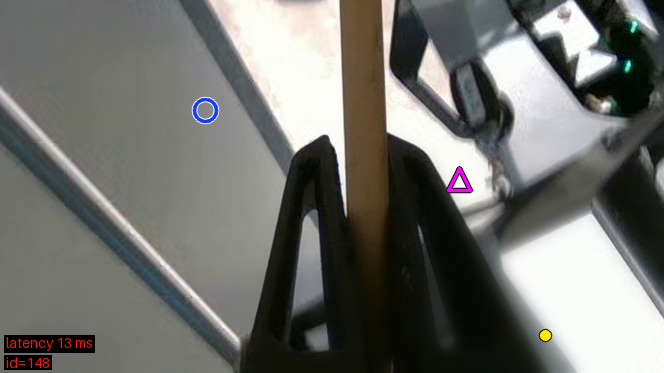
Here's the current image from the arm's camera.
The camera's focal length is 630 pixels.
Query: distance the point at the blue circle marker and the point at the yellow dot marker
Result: 0.540 m
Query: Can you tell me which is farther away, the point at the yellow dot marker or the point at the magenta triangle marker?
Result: the point at the magenta triangle marker
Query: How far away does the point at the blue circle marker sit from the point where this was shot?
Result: 0.770 m
